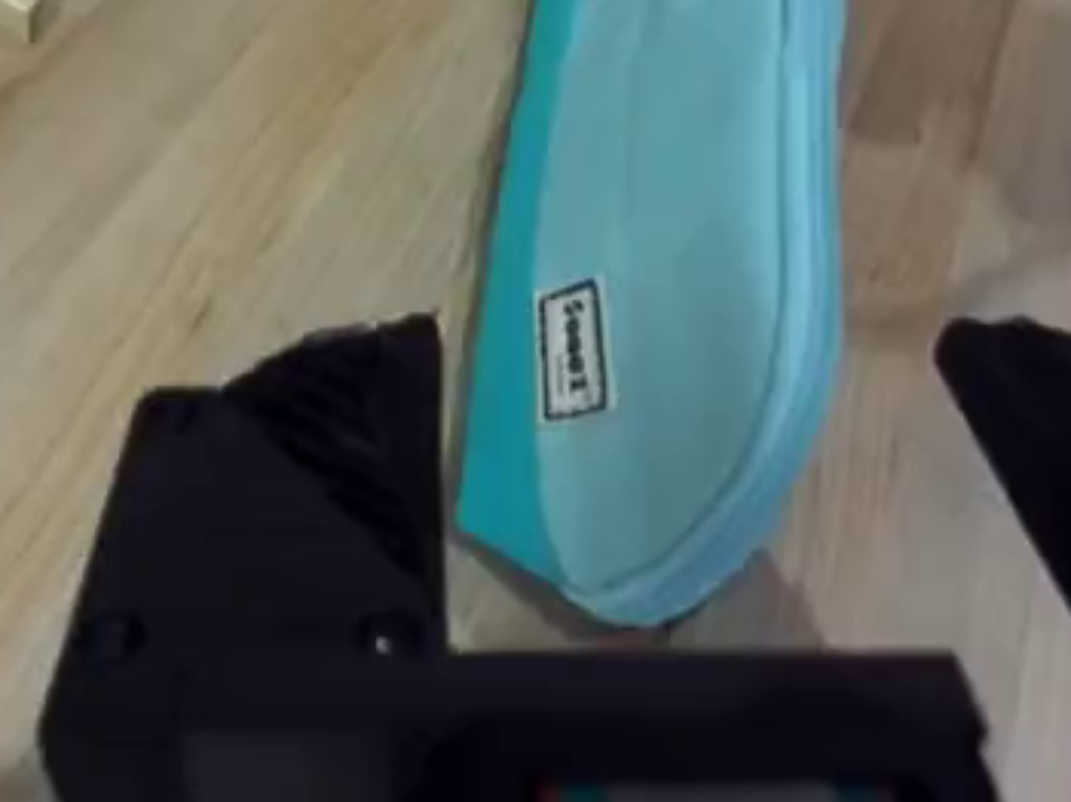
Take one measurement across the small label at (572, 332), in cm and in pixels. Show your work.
Physical size ≈ 3.2 cm
Opposite edges: (571, 286), (576, 418)
Size in pixels = √((576 − 571)² + (418 − 286)²) = 132 px
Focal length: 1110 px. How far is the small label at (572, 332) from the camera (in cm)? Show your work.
Distance = focal length × physical size / size in pixels = 1110 × 3.2 / 132 = 26.9 cm
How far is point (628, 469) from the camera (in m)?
0.24
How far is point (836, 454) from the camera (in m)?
0.32
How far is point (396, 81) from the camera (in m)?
0.35
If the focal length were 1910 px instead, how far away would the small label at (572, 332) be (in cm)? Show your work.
Distance = focal length × physical size / size in pixels = 1910 × 3.2 / 132 = 46.3 cm
